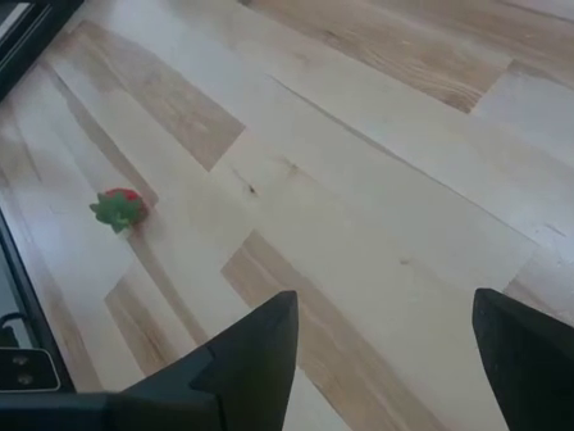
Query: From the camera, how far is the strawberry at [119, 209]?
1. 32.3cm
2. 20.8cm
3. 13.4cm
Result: 1
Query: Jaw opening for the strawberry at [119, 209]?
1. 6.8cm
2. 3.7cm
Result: 2
